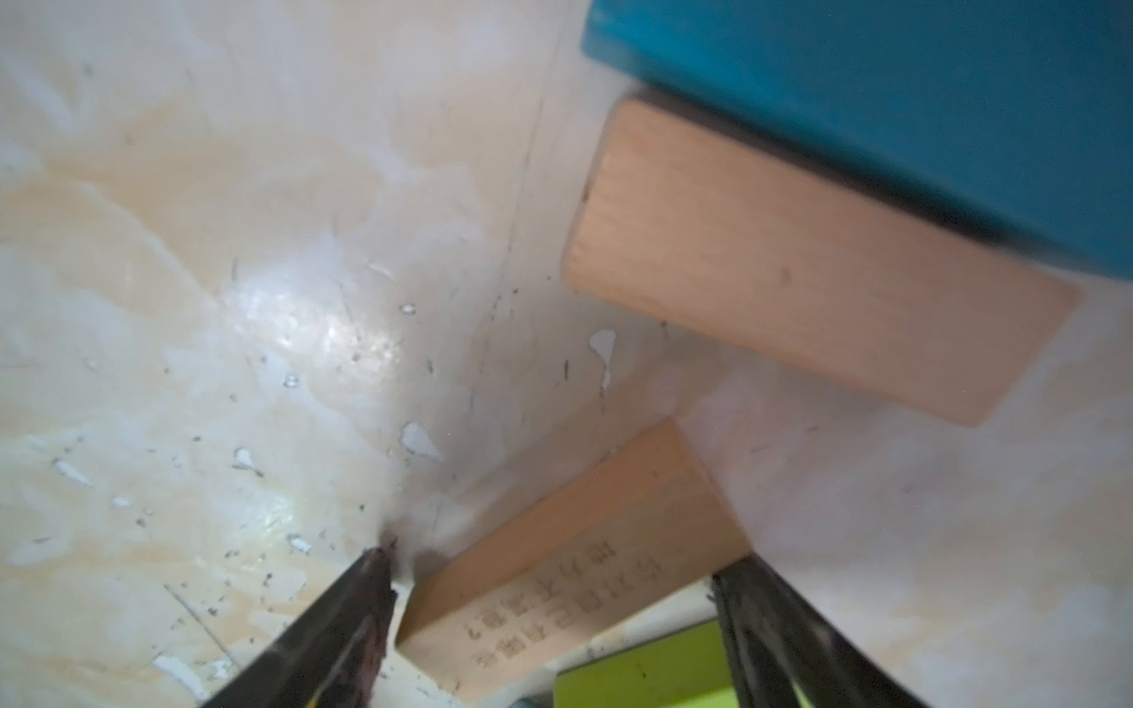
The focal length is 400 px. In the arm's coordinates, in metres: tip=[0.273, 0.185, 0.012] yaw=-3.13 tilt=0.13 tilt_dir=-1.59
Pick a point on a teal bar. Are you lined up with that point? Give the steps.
Teal bar: at (888, 111)
Where the gripper would land: (557, 570)
Offset right in the image ≈ 0.042 m
Offset up in the image ≈ 0.089 m
Image right, in the arm's axes = (cos(yaw), sin(yaw)) = (cos(-3.13), sin(-3.13)) = (-1.000, -0.012)
Image up, in the arm's axes = (-sin(yaw), cos(yaw)) = (0.012, -1.000)
Move = offset right · image right + offset up · image up = 0.042 · (-1.000, -0.012) + 0.089 · (0.012, -1.000) = (-0.041, -0.090) m
Target = tip + move = (0.273, 0.185) + (-0.041, -0.090) = (0.232, 0.095) m
Length of the move = √((-0.041)² + (-0.090)²) = 0.099 m
Lined up (within 0.02 m)? 0.099 ≥ 0.02, so no
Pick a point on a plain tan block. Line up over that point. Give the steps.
Plain tan block: at (798, 264)
Where the gripper would land: (557, 570)
Offset right in the image ≈ 0.035 m
Offset up in the image ≈ 0.071 m
Image right, in the arm's axes = (cos(yaw), sin(yaw)) = (cos(-3.13), sin(-3.13)) = (-1.000, -0.012)
Image up, in the arm's axes = (-sin(yaw), cos(yaw)) = (0.012, -1.000)
Move = offset right · image right + offset up · image up = 0.035 · (-1.000, -0.012) + 0.071 · (0.012, -1.000) = (-0.034, -0.071) m
Target = tip + move = (0.273, 0.185) + (-0.034, -0.071) = (0.239, 0.114) m
Length of the move = √((-0.034)² + (-0.071)²) = 0.079 m
Already lined up (within 0.02 m)? 0.079 ≥ 0.02, so no
